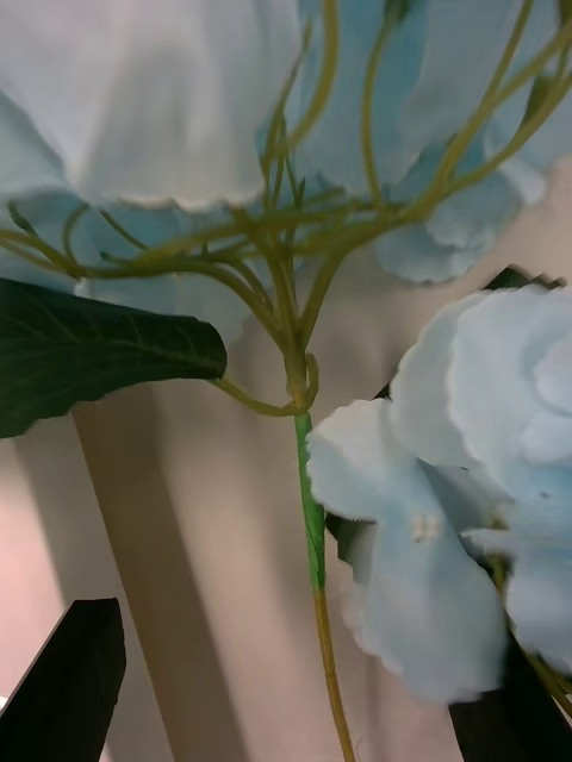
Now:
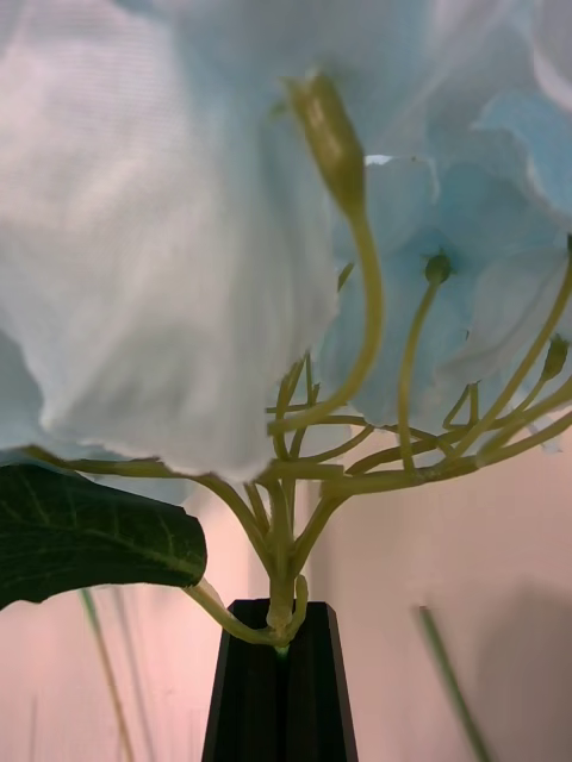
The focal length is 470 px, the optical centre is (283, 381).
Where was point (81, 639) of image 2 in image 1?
out of view
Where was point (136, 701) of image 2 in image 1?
out of view
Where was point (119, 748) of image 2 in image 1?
out of view
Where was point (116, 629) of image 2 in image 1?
out of view
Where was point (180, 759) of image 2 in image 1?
out of view
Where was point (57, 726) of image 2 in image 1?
out of view
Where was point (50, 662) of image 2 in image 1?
out of view
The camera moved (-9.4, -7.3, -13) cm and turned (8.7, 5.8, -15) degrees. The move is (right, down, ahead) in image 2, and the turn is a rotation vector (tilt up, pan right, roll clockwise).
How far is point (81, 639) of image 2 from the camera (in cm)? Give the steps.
Same point in image 1: out of view, so can't triangulate
Depth by eye ≈ 30.1 cm
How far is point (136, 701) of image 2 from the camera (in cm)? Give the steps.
Same point in image 1: out of view, so can't triangulate
Depth by eye ≈ 28.7 cm
